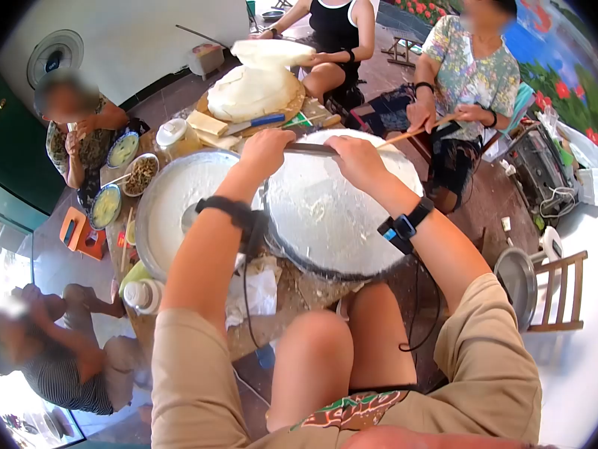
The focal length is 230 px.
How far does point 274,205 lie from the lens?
492mm

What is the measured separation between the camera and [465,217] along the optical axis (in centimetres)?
107.0

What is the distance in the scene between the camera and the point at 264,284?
1.750ft

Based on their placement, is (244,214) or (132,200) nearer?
(244,214)

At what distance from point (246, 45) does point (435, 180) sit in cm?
92.3

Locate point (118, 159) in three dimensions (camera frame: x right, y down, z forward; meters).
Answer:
(-0.716, -0.268, 0.676)

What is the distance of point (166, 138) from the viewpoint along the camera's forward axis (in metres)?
0.555

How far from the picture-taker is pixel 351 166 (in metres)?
0.352

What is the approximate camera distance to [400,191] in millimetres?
331

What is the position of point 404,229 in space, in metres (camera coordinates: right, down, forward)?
(0.158, 0.006, 0.320)

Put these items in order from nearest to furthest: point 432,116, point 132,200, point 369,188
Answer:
point 369,188 < point 432,116 < point 132,200

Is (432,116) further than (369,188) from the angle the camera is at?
Yes

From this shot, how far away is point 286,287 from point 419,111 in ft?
1.942

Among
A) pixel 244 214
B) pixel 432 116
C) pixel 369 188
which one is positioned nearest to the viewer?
pixel 244 214

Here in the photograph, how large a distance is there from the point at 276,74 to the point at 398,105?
47.7cm

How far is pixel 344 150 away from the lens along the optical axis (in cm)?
34.9

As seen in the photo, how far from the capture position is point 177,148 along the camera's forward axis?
23.33 inches

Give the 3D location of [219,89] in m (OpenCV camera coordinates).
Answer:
(-0.317, -0.540, 0.764)

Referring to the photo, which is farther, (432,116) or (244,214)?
(432,116)

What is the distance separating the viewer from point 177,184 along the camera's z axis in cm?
59.9

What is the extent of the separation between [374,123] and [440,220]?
64.5 cm

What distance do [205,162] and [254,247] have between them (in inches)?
15.60

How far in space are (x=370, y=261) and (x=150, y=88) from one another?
231.6 centimetres
